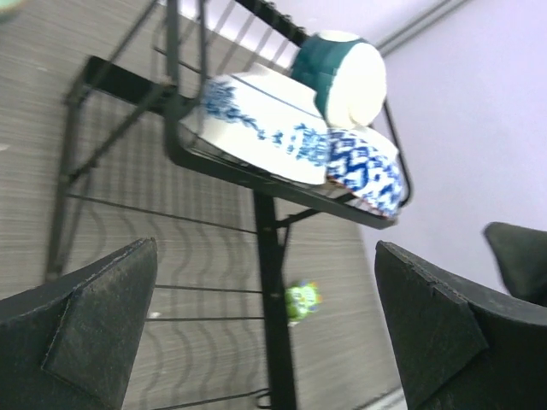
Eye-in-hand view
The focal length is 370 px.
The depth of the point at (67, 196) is 381 mm.
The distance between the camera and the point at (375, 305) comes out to 776 mm.
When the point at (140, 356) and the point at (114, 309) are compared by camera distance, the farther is the point at (140, 356).
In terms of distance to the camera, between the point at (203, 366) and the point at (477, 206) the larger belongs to the point at (477, 206).
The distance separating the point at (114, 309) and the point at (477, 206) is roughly 734 mm.
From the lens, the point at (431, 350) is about 98 mm away.
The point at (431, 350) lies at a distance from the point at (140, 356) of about 365 mm.
